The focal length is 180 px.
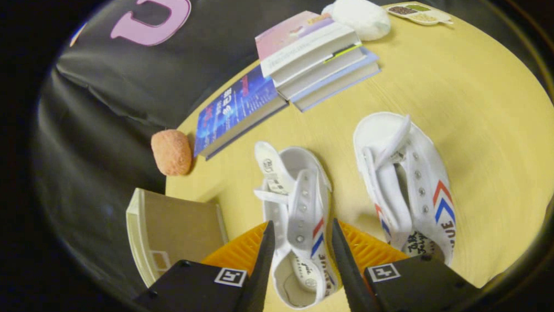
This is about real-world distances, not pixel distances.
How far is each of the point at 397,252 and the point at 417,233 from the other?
0.06 meters

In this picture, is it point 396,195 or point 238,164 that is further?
point 238,164

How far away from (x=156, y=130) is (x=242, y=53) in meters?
0.58

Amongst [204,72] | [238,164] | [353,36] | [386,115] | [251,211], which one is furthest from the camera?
[204,72]

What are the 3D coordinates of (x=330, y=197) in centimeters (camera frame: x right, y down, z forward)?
(7.0, 6.4, 22.6)

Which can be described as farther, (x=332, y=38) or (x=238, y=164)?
(x=238, y=164)

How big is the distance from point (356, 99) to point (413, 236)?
234 mm

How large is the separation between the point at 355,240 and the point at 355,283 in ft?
0.15

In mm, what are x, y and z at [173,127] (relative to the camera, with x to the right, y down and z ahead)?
(-528, -158, 799)

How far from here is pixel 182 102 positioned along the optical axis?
69.3 centimetres

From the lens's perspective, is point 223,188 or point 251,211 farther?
point 223,188

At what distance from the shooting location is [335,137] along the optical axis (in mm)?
253

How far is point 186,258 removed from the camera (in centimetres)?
22.4

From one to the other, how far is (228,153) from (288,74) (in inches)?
9.24

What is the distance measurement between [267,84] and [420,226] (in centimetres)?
36.2

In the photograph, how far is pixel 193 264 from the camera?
0.07m

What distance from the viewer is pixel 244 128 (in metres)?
0.38

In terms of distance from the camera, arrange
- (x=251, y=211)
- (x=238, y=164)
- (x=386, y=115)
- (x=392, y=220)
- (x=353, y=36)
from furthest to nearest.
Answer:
(x=238, y=164), (x=251, y=211), (x=353, y=36), (x=386, y=115), (x=392, y=220)

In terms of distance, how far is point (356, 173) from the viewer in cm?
21.7

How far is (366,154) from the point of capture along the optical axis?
147 mm

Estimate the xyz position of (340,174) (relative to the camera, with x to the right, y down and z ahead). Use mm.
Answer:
(84, 29, 231)

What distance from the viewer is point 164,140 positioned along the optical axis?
1.508 feet

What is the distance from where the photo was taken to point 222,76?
62.6cm
